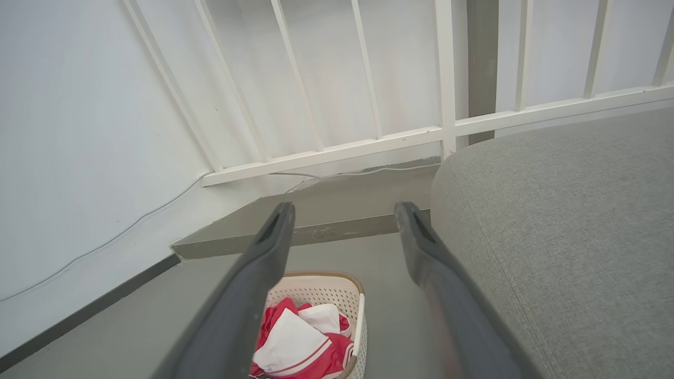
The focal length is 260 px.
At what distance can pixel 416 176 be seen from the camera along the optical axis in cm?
88.4

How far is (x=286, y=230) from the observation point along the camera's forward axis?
0.308 feet

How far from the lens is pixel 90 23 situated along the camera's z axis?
64.8 centimetres

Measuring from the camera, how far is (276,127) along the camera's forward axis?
1.025m

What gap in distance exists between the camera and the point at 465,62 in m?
0.863

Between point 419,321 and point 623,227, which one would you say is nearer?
point 623,227

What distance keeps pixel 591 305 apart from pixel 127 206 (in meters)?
1.053

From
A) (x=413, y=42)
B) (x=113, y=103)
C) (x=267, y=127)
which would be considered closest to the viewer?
(x=113, y=103)

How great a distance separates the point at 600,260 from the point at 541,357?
0.329 feet

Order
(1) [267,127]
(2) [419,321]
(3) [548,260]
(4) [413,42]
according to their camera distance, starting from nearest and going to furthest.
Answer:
(3) [548,260] → (2) [419,321] → (4) [413,42] → (1) [267,127]

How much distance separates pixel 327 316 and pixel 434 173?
0.575 m

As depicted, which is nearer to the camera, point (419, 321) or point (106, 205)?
point (419, 321)

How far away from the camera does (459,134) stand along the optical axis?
745 millimetres

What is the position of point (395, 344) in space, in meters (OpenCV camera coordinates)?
(0.111, 0.310, 0.505)

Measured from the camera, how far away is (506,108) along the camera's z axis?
85.7 cm

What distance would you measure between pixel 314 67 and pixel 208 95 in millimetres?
375

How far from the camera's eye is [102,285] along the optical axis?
806 millimetres

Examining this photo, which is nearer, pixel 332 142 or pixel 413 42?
pixel 413 42

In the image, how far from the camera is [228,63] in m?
0.707

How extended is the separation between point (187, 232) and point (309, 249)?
0.478 m

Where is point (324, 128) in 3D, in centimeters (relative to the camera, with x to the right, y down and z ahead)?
(-5.7, -23.3, 102.8)

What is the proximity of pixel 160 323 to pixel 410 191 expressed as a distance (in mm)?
826

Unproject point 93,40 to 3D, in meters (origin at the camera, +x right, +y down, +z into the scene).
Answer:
(-0.661, -0.396, 0.656)
